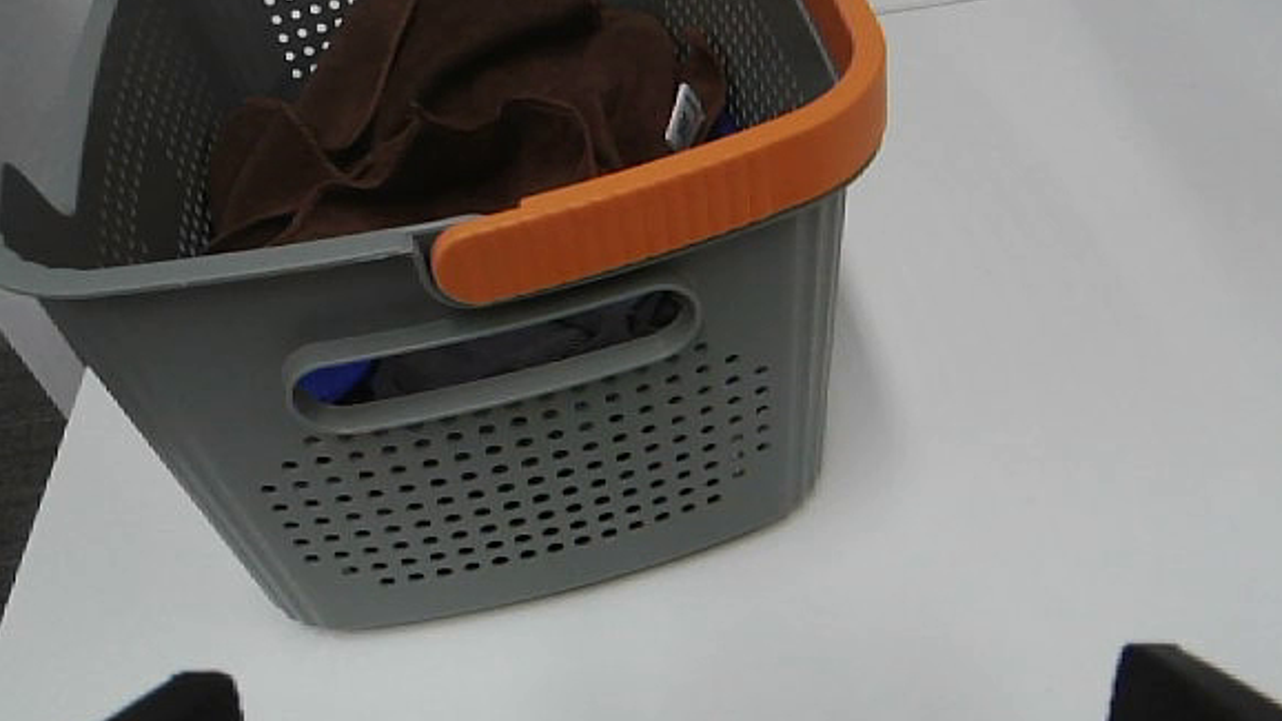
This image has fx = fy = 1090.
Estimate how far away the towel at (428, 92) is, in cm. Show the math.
Physical size ≈ 23.2 cm
Opposite edges: (224, 124), (708, 49)
Size in the image = √((708 - 224)² + (124 - 49)²) = 490 px
Depth = focal length × physical size / size in the image = 1090 × 23.2 / 490 = 51.6 cm
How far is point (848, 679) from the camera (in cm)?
39.9
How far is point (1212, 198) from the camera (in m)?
0.56
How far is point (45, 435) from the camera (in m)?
1.53
